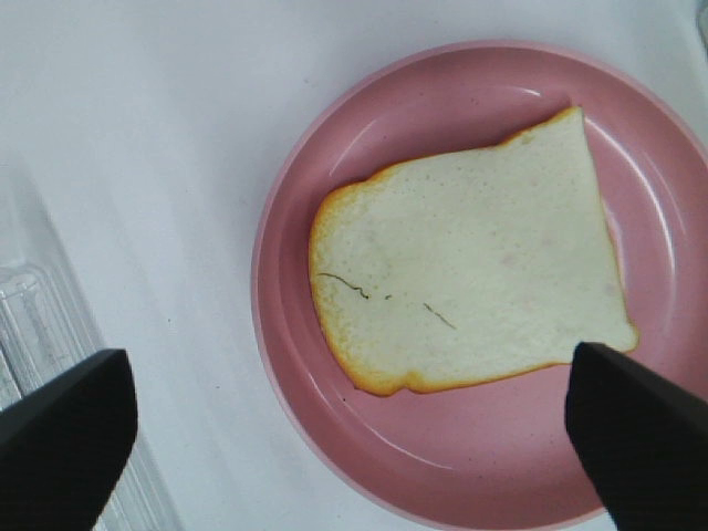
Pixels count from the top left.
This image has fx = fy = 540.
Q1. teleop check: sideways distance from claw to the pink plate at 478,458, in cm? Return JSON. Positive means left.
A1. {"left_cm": -6.1}

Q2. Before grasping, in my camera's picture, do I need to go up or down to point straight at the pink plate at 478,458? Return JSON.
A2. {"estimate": "down"}

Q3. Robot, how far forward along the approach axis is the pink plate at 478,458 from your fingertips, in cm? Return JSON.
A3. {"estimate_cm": 10.2}

